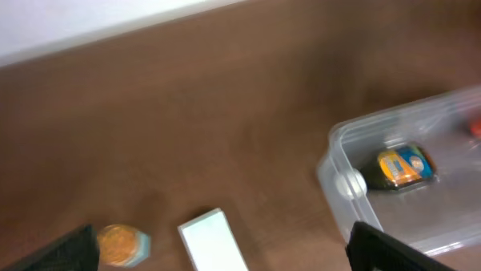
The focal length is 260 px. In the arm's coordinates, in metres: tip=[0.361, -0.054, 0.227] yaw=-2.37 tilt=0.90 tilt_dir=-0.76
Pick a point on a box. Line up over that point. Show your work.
Box: pixel (212, 245)
Going straight down, the gripper lands at: (233, 257)
Error right in the image ≈ -0.023 m
Error up in the image ≈ 0.012 m
Image right, in the arm's axes = (cos(yaw), sin(yaw)) = (cos(-2.37), sin(-2.37)) = (-0.717, -0.697)
Image up, in the arm's axes = (-sin(yaw), cos(yaw)) = (0.697, -0.717)
Move = error right · image right + error up · image up = -0.023 · (-0.717, -0.697) + 0.012 · (0.697, -0.717) = (0.025, 0.007) m
Goal = tip + move = (0.361, -0.054) + (0.025, 0.007) = (0.386, -0.047) m
Distance to move = √(0.025² + 0.007²) = 0.026 m
Lined up before moving (within 0.02 m)? 0.026 ≥ 0.02, so no
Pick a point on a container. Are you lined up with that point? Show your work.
Container: pixel (333, 173)
Going straight down, the gripper lands at: (233, 257)
Error right in the image ≈ 0.112 m
Error up in the image ≈ 0.085 m
Image right, in the arm's axes = (cos(yaw), sin(yaw)) = (cos(-2.37), sin(-2.37)) = (-0.717, -0.697)
Image up, in the arm's axes = (-sin(yaw), cos(yaw)) = (0.697, -0.717)
Move = error right · image right + error up · image up = 0.112 · (-0.717, -0.697) + 0.085 · (0.697, -0.717) = (-0.021, -0.139) m
Goal = tip + move = (0.361, -0.054) + (-0.021, -0.139) = (0.340, -0.193) m
Distance to move = √((-0.021)² + (-0.139)²) = 0.141 m
Lined up (within 0.02 m)? 0.141 ≥ 0.02, so no
